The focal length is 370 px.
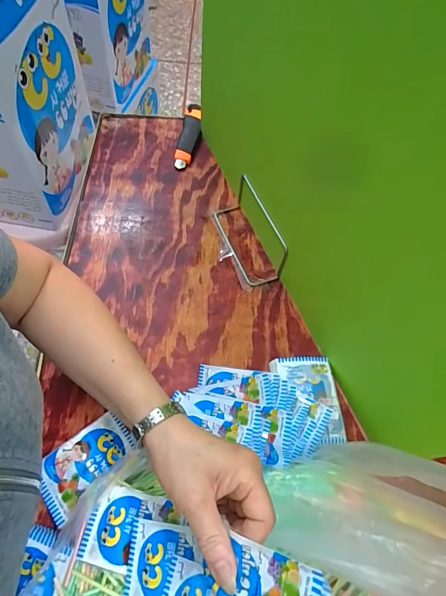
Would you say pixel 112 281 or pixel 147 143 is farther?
pixel 147 143

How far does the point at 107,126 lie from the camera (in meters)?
0.712

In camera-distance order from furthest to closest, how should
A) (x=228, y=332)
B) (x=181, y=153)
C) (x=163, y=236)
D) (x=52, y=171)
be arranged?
(x=52, y=171)
(x=181, y=153)
(x=163, y=236)
(x=228, y=332)

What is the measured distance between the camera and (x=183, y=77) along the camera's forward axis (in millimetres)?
1908

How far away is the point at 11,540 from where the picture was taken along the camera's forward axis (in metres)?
0.237

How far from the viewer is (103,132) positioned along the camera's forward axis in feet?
2.308

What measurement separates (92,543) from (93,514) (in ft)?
0.082

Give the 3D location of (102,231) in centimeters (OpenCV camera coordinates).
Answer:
(-19.8, -11.0, 58.8)

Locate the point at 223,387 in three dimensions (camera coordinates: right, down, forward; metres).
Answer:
(-0.002, 0.106, 0.452)

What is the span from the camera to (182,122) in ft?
2.360

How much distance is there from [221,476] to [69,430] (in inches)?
9.95

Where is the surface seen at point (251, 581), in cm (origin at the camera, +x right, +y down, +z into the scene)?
(1.8, 18.7, 25.4)

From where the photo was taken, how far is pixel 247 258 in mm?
584

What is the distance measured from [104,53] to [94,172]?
1.787 ft

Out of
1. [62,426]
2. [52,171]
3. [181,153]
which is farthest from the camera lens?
[52,171]

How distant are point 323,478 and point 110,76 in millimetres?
1122

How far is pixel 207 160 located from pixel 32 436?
1.817 ft

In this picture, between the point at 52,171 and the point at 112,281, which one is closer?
the point at 112,281

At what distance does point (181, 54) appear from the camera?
79.13 inches

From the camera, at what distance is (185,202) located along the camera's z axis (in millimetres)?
632

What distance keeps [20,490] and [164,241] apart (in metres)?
0.408

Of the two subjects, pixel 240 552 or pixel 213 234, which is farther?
pixel 213 234

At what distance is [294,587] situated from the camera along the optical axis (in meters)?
0.235
